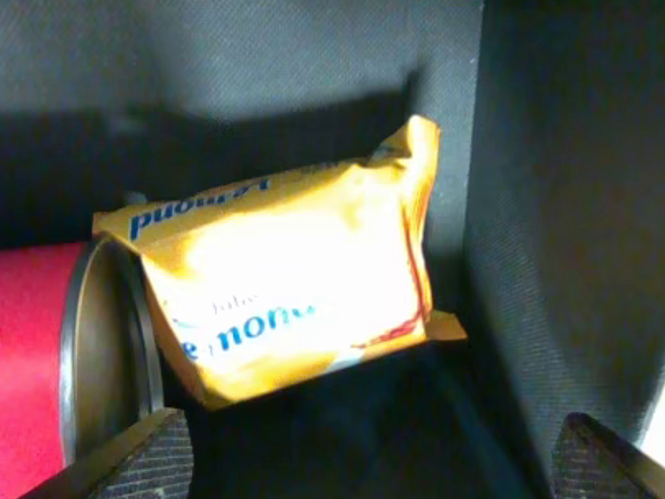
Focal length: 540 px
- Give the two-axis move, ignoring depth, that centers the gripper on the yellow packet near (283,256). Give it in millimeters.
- left by 17 mm, then up by 22 mm
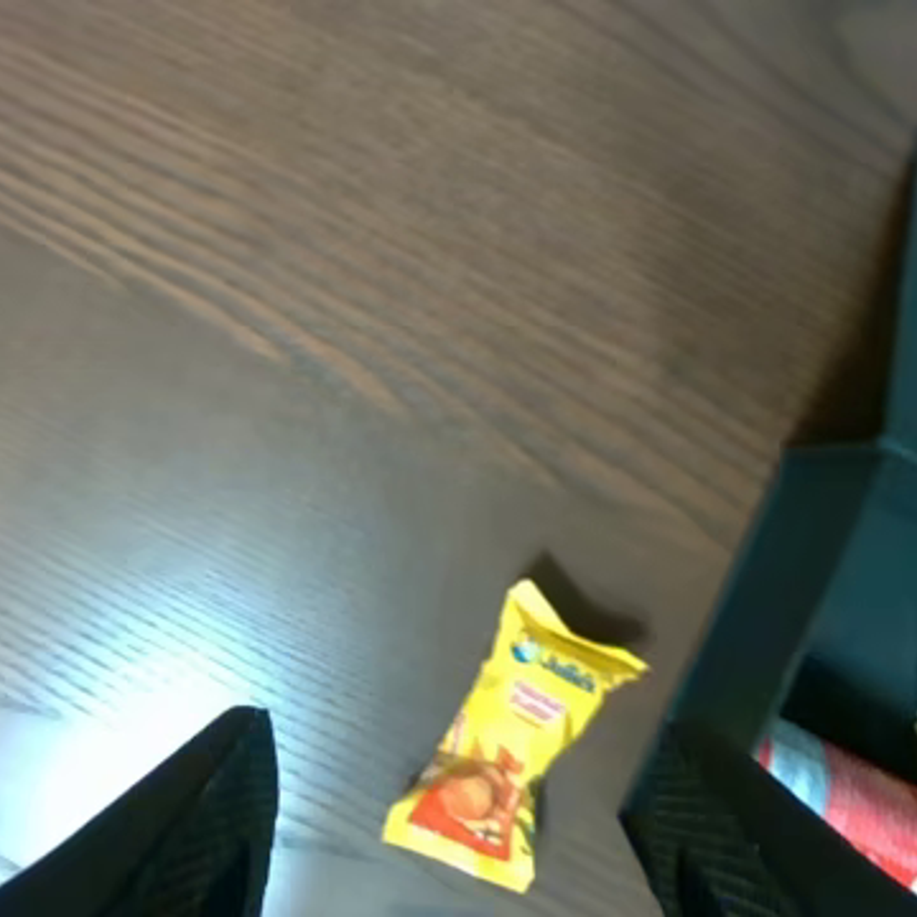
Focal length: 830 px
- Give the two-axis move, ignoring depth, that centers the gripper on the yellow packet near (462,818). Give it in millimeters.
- right by 2 mm, then down by 208 mm
